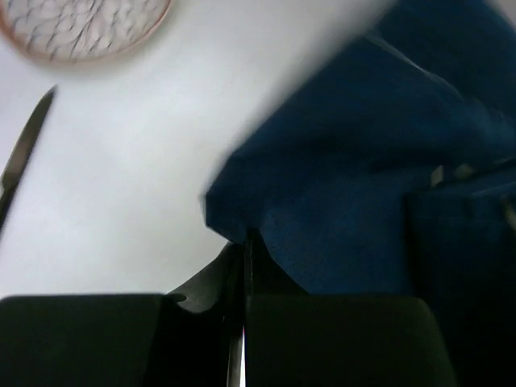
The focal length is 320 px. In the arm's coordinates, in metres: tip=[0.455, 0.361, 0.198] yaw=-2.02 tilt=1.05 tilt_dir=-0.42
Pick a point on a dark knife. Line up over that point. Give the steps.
Dark knife: at (13, 172)
Going straight down, the gripper lands at: (264, 244)
Gap right in the image: about -0.263 m
Gap up in the image: about 0.076 m
Image right, in the arm's axes = (cos(yaw), sin(yaw)) = (cos(-2.02), sin(-2.02)) = (-0.434, -0.901)
Image up, in the arm's axes = (-sin(yaw), cos(yaw)) = (0.901, -0.434)
Move = gap right * image right + gap up * image up = -0.263 * (-0.434, -0.901) + 0.076 * (0.901, -0.434) = (0.183, 0.204) m
Target = tip + move = (0.455, 0.361) + (0.183, 0.204) = (0.638, 0.565) m
Distance to move = sqrt(0.183^2 + 0.204^2) = 0.274 m
Lined up before moving (within 0.02 m)? 0.274 >= 0.02, so no
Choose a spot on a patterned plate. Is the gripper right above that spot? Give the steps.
Patterned plate: at (70, 31)
Going straight down, the gripper lands at: (264, 244)
Gap right in the image: about -0.206 m
Gap up in the image: about 0.228 m
Image right, in the arm's axes = (cos(yaw), sin(yaw)) = (cos(-2.02), sin(-2.02)) = (-0.434, -0.901)
Image up, in the arm's axes = (-sin(yaw), cos(yaw)) = (0.901, -0.434)
Move = gap right * image right + gap up * image up = -0.206 * (-0.434, -0.901) + 0.228 * (0.901, -0.434) = (0.295, 0.087) m
Target = tip + move = (0.455, 0.361) + (0.295, 0.087) = (0.750, 0.448) m
Distance to move = sqrt(0.295^2 + 0.087^2) = 0.308 m
Lined up (within 0.02 m)? 0.308 >= 0.02, so no
